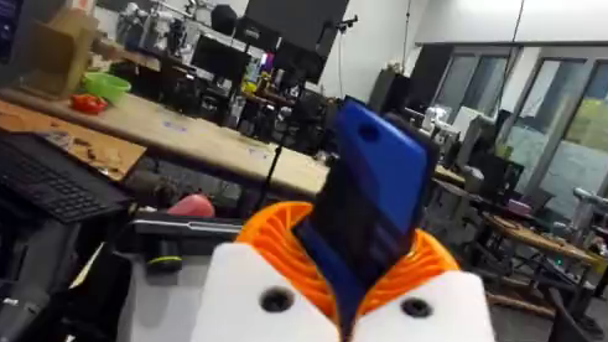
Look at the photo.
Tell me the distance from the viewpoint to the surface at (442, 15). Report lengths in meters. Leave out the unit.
6.85
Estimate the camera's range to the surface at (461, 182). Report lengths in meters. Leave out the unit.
4.40
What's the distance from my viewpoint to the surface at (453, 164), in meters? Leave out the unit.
4.77
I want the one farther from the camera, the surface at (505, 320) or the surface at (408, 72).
surface at (408, 72)
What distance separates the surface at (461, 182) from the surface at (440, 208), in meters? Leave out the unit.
0.33
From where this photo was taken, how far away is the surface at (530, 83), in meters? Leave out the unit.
5.51
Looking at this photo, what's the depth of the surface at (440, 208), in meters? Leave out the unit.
4.45
